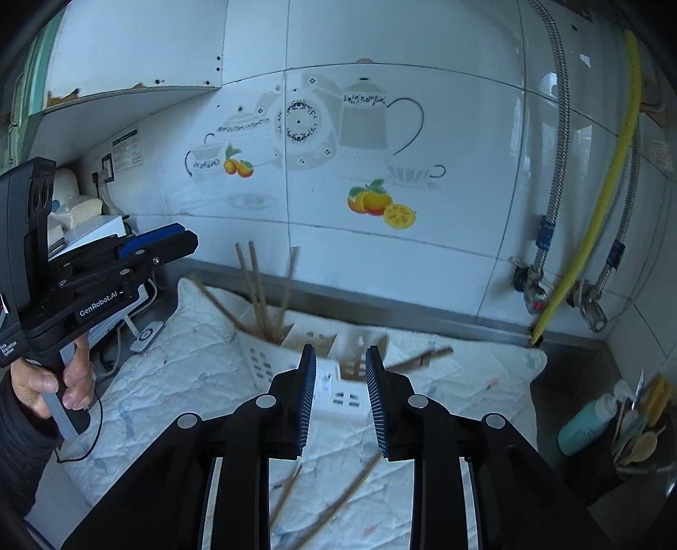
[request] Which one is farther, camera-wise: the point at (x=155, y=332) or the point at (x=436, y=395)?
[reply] the point at (x=155, y=332)
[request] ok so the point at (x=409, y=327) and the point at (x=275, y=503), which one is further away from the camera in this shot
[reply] the point at (x=409, y=327)
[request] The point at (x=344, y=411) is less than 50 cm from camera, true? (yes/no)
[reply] yes
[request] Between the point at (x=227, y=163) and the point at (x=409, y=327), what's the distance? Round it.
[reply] roughly 42 cm
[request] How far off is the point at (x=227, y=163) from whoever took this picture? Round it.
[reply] roughly 38 cm
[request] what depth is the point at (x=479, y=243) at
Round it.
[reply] roughly 33 cm
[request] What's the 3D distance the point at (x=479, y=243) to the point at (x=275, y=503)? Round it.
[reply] roughly 45 cm
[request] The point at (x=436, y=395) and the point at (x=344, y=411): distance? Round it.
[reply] roughly 16 cm
